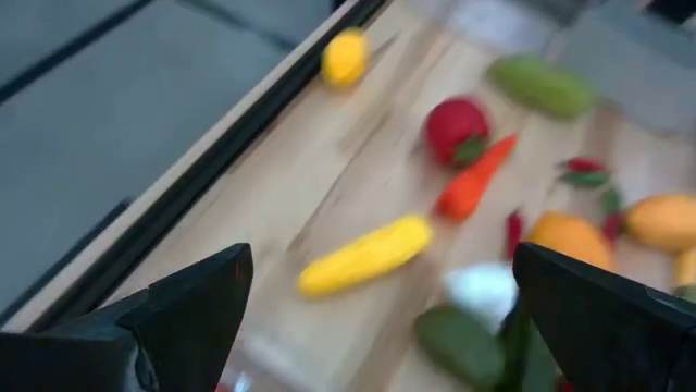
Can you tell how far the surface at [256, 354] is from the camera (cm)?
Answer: 27 cm
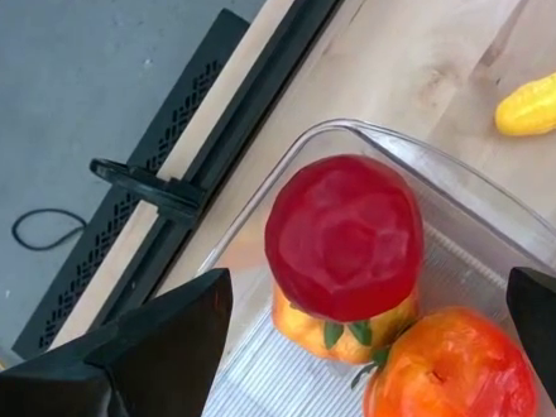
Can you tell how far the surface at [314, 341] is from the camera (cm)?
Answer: 20 cm
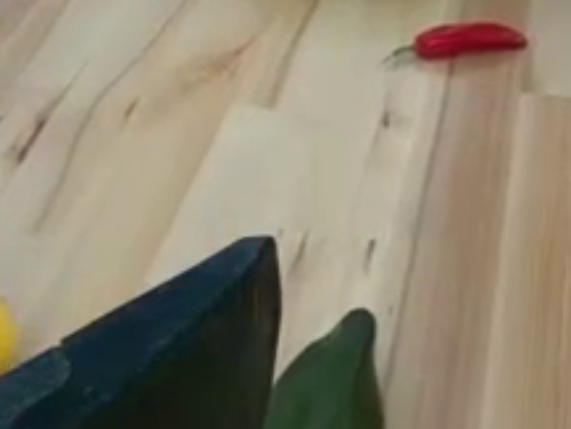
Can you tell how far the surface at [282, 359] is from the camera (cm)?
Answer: 31 cm
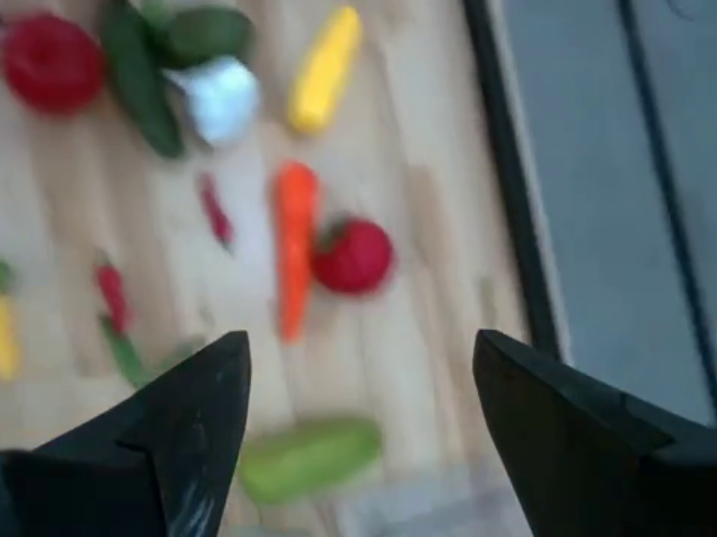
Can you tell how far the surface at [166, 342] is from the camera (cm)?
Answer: 37 cm
